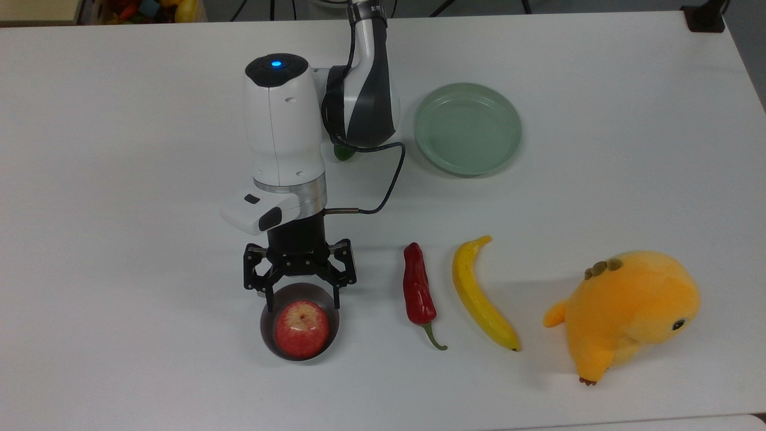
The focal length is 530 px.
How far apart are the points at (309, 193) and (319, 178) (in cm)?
2.1
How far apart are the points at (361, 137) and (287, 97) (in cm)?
13.3
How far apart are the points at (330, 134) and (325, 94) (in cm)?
5.1
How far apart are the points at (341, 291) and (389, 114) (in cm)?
25.6
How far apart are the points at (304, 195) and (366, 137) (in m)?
0.113
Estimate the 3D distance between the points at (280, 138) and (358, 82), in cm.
13.0
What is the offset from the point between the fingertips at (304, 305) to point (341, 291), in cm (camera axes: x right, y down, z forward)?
5.4, -2.3, -1.8
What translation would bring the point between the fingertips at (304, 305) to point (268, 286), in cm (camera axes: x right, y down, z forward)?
-4.3, -3.2, -3.8
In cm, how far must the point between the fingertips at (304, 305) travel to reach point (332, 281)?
6.8
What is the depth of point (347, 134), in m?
0.671
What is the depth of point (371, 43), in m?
0.653
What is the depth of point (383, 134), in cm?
67.4
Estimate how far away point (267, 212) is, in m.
0.604
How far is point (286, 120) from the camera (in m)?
0.575
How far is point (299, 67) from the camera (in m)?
0.575
